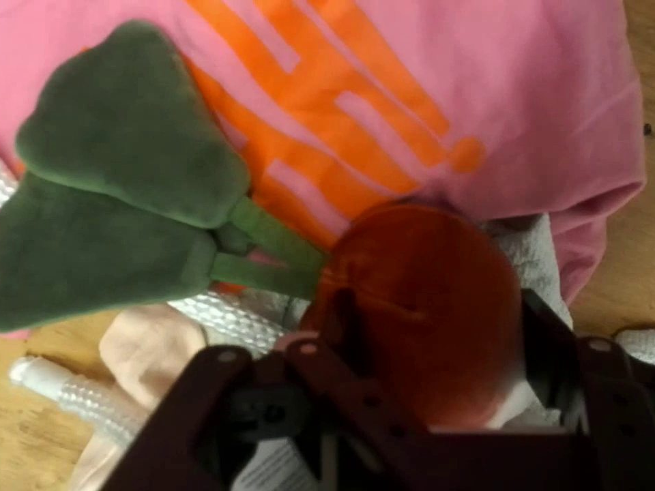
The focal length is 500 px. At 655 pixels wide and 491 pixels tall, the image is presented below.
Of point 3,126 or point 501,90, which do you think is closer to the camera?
point 501,90

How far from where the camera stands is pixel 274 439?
11.9 cm

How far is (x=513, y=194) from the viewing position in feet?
0.562

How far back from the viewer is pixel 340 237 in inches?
6.80

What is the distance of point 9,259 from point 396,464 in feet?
0.543

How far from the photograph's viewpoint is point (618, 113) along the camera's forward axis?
160 millimetres

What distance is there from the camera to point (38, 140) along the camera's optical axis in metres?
0.178

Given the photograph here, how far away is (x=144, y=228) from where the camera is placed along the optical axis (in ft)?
0.598

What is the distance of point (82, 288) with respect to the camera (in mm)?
181

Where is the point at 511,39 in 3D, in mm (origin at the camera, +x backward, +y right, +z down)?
(-161, 60, -67)

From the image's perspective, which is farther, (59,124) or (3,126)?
(3,126)

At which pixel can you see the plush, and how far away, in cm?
(429, 287), 14.8 cm

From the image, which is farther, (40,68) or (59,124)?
(40,68)

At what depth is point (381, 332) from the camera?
0.476 ft

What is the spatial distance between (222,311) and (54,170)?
0.079 metres

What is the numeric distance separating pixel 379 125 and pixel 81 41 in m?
0.117

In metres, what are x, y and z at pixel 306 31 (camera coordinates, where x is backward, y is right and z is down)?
(-0.169, -0.007, -0.072)

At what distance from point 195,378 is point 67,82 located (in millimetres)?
129
